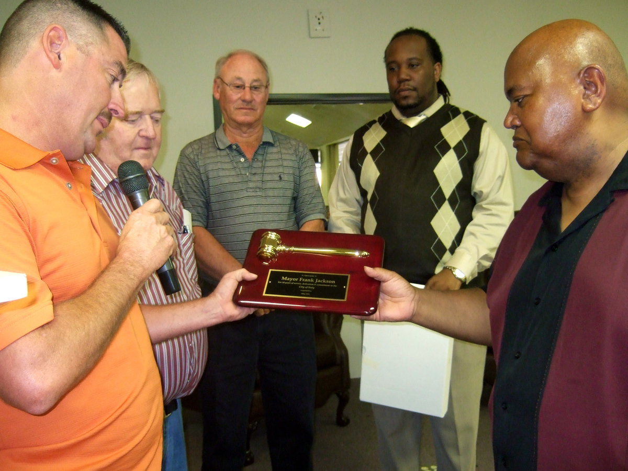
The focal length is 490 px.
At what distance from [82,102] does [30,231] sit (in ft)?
1.02

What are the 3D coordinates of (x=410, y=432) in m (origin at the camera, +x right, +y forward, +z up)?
(0.43, 2.14, -0.87)

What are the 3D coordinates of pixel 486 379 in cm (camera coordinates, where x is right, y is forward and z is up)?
(117, 329, -98)

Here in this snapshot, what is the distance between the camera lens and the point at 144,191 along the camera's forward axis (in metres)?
1.37

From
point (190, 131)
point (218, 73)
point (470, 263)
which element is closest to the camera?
point (470, 263)

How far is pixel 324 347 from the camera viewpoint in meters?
3.18

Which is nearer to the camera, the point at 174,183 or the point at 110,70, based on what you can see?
the point at 110,70

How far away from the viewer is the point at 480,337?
4.80 ft

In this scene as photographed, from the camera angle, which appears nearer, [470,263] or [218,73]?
[470,263]

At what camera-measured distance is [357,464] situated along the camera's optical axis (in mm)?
2777

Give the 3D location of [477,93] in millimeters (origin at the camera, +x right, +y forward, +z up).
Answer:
(1284, 3828, 1115)

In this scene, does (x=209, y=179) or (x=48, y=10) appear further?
(x=209, y=179)

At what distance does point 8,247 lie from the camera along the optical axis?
30.7 inches

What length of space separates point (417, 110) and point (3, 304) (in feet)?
6.33

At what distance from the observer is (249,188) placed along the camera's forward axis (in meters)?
2.21

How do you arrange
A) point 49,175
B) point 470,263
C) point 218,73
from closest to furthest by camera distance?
point 49,175
point 470,263
point 218,73

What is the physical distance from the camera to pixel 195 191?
2.21 metres

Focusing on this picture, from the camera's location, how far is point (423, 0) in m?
3.70

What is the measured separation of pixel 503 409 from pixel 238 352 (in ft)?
3.87

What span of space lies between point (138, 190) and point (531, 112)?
3.48 ft

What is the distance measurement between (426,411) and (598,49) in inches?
55.8

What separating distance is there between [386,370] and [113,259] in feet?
4.41

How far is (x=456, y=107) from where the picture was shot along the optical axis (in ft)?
7.54
